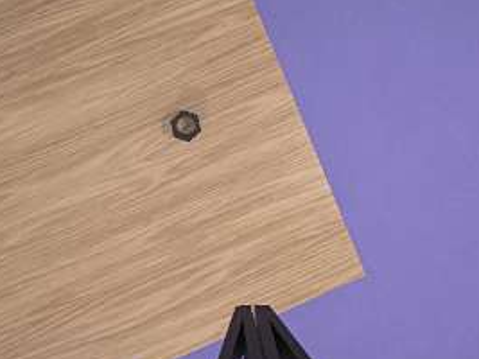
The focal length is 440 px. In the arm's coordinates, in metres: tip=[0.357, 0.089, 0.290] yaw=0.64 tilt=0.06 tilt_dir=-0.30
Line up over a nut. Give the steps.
Nut: pixel (191, 135)
Going straight down, the gripper lands at: (210, 148)
Offset right in the picture ≈ -0.018 m
Offset up in the picture ≈ 0.013 m
Picture right, in the arm's axes = (cos(yaw), sin(yaw)) = (cos(0.64), sin(0.64)) = (0.802, 0.597)
Picture up, in the arm's axes = (-sin(yaw), cos(yaw)) = (-0.597, 0.802)
Move = offset right * picture right + offset up * picture up = -0.018 * (0.802, 0.597) + 0.013 * (-0.597, 0.802) = (-0.022, 0.000) m
Goal = tip + move = (0.357, 0.089) + (-0.022, 0.000) = (0.335, 0.089) m
Distance to move = sqrt((-0.022)^2 + 0.000^2) = 0.022 m
Already lined up (within 0.02 m)? 0.022 >= 0.02, so no
